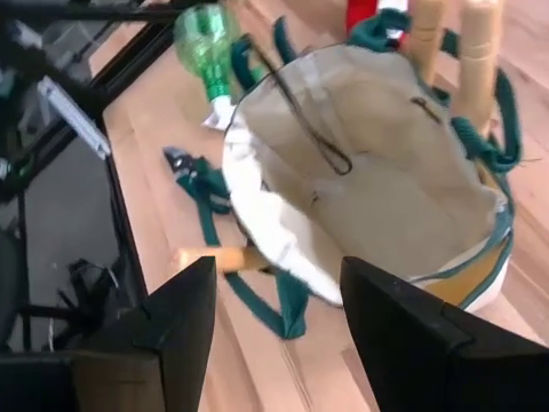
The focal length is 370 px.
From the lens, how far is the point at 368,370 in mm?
89

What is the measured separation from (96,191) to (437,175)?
2092mm

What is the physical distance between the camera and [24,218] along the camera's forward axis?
2.36 m

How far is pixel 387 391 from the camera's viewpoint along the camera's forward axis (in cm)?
8.1

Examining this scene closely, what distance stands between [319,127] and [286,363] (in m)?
0.22

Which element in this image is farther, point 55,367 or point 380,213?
point 380,213

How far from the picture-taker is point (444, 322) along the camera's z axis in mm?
68

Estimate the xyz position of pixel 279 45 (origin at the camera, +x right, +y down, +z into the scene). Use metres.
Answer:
(0.003, -0.113, 0.260)

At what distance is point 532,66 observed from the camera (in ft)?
1.09

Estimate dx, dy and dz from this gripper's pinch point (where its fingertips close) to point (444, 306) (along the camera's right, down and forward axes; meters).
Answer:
(0.030, 0.001, -0.034)

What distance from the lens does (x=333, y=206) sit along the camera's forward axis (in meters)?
0.38

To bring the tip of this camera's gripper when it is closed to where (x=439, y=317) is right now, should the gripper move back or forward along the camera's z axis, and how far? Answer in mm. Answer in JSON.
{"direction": "back", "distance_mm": 40}

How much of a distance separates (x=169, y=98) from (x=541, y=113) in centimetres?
46.8

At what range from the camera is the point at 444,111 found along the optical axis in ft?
0.70

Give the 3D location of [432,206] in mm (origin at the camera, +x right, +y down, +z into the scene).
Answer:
(135, 0, 327)

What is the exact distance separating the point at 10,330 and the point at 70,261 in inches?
35.90

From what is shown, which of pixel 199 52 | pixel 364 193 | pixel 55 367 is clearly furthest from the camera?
pixel 199 52

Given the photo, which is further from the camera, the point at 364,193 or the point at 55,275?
the point at 55,275

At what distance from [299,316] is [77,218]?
7.112 ft

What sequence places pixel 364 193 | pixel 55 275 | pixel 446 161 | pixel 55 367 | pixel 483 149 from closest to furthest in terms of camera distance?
pixel 55 367 < pixel 483 149 < pixel 446 161 < pixel 364 193 < pixel 55 275

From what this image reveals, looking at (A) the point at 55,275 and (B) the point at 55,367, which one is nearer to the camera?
(B) the point at 55,367

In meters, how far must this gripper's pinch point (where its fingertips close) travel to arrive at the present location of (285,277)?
0.11

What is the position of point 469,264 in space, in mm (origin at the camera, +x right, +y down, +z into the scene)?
(92, 28, 182)

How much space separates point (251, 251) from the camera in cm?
26.2

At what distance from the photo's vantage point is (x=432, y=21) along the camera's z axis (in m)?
0.20

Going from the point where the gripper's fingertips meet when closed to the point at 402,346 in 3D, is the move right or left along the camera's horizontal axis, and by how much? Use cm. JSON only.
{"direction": "right", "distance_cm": 2.2}

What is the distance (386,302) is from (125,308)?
407 millimetres
